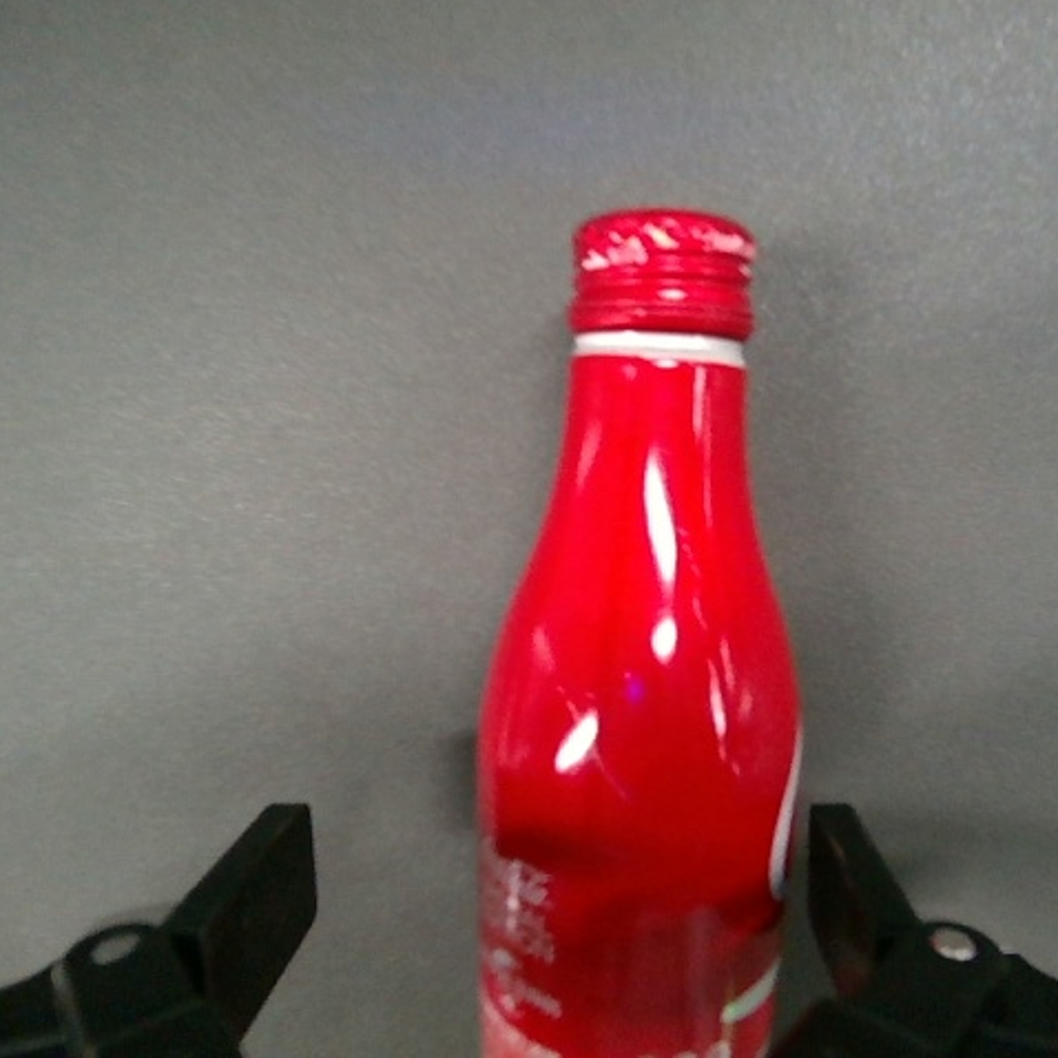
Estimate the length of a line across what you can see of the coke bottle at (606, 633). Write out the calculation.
Real size ≈ 4.3 cm
Edge pixels: (501, 633), (786, 633)
Apparent size = 786 - 501 = 285 px
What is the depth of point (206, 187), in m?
0.163
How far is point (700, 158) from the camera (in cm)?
15.2
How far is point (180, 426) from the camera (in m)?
0.169
